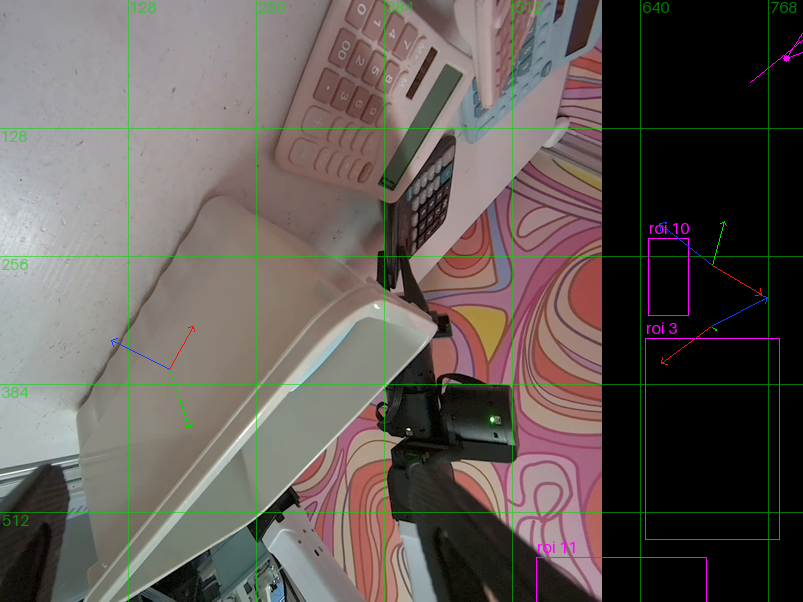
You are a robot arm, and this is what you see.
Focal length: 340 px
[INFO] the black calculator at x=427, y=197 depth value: 414 mm.
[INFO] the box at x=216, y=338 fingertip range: 111 mm.
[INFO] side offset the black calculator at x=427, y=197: Right by 210 mm.
